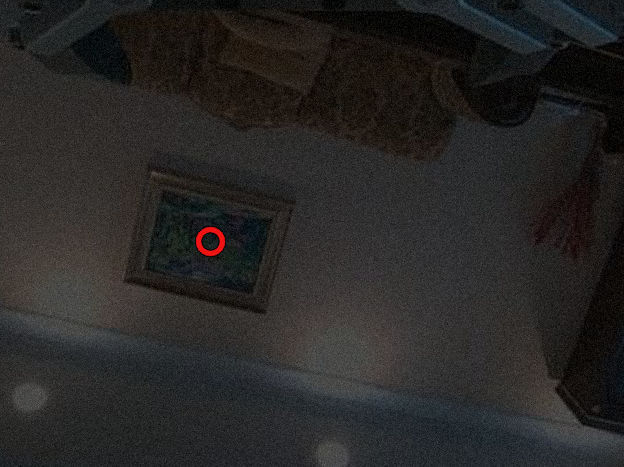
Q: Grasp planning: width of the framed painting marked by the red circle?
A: 0.79m
